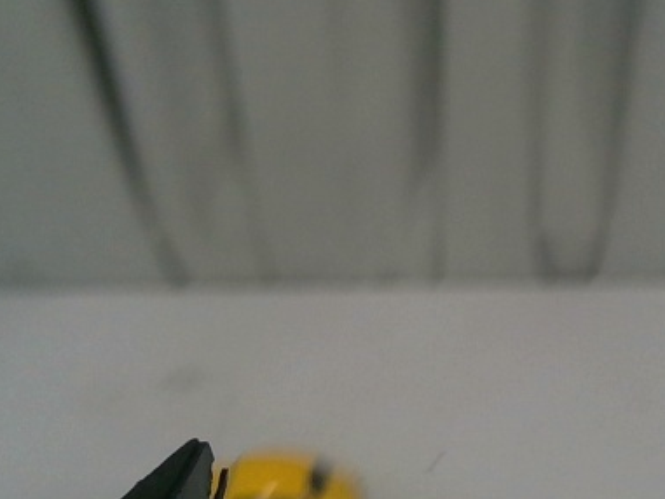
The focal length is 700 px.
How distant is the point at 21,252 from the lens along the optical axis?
62.0cm

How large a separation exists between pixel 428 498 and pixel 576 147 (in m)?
0.272

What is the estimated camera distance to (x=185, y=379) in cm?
52.3

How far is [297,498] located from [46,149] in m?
0.340

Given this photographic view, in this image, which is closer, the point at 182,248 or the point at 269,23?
the point at 269,23

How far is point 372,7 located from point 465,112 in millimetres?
97

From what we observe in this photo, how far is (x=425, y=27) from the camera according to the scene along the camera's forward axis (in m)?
0.466

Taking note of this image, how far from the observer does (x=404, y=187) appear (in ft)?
1.762

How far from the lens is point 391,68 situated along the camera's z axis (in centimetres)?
48.3

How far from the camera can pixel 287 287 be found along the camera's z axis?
606 millimetres

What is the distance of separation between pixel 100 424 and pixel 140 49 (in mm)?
264

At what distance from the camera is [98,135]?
1.786 ft

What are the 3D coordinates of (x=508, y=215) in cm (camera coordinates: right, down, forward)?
(14.0, -2.7, 54.3)

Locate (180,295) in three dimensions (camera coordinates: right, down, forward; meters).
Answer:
(-0.128, 0.040, 0.607)

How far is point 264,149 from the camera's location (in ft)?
1.745

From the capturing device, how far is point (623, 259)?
55.6cm

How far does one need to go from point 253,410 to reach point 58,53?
0.284 metres

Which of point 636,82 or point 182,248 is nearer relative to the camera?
point 636,82

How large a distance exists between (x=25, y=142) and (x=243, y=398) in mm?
256

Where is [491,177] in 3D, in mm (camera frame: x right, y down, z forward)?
(121, -55, 524)
